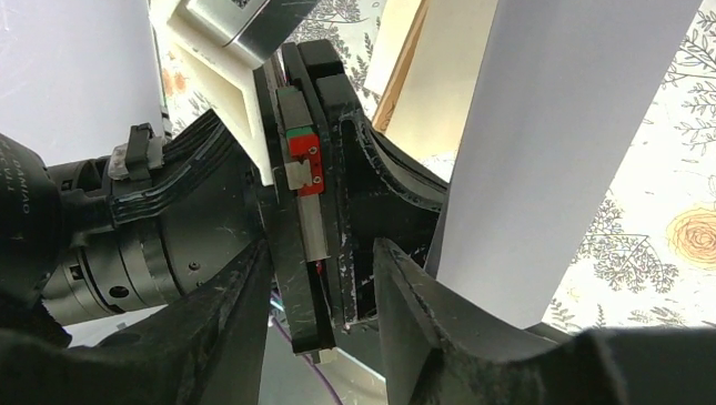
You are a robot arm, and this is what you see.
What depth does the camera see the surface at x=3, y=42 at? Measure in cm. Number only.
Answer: 54.5
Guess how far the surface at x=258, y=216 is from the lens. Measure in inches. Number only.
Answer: 6.0
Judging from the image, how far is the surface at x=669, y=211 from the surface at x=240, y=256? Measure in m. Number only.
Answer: 0.280
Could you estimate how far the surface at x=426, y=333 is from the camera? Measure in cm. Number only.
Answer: 8.0
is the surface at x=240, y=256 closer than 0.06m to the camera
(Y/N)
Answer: N
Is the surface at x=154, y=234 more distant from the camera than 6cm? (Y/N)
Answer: Y
